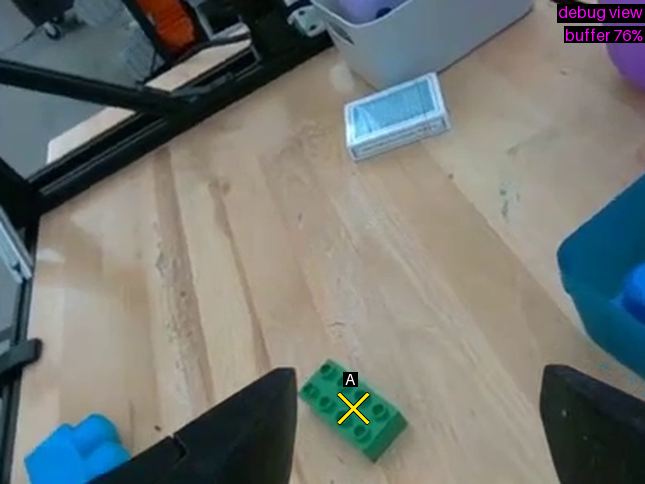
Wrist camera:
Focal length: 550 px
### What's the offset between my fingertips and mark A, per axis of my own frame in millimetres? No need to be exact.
left by 17 mm, then down by 123 mm, then forward by 186 mm

